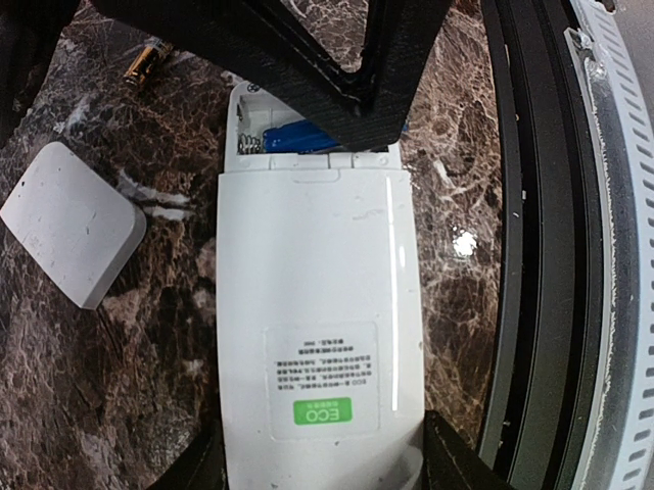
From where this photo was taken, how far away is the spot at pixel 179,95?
~11.4cm.
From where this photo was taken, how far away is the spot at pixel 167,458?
~9.2cm.
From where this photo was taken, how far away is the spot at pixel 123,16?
~4.1cm.
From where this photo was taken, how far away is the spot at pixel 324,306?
~8.8cm.
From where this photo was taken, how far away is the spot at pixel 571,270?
~11.7cm.
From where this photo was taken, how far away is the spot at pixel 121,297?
~10.0cm.
